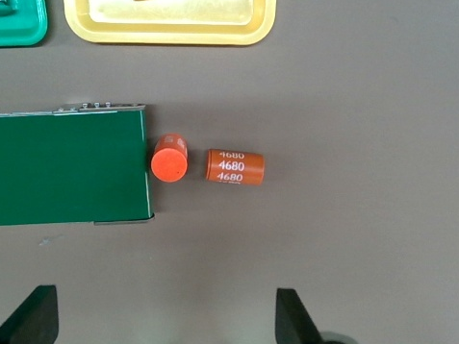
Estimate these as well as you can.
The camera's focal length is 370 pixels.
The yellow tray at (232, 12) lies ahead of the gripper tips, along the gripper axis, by 36 centimeters.
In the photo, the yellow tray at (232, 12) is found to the right of the gripper.
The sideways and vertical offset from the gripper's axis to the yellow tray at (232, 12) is 6 centimeters right and 22 centimeters up.
